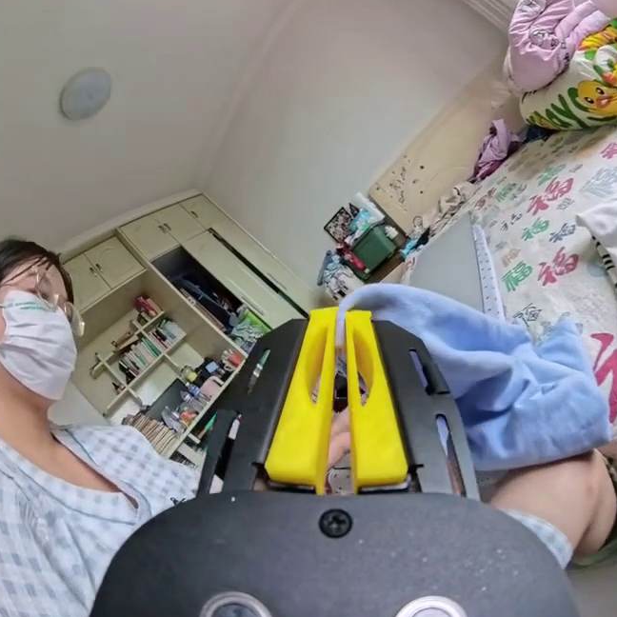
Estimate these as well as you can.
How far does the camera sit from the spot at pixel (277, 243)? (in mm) Roughly 3346 mm.
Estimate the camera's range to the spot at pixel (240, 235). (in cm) It's about 342.2 cm away.
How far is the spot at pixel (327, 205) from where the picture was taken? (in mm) 2788 mm, roughly.
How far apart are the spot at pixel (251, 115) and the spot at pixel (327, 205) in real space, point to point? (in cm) About 138.6 cm, straight-line.
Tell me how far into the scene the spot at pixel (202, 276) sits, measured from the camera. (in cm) About 302.3 cm.
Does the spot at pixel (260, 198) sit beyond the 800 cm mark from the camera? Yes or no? no
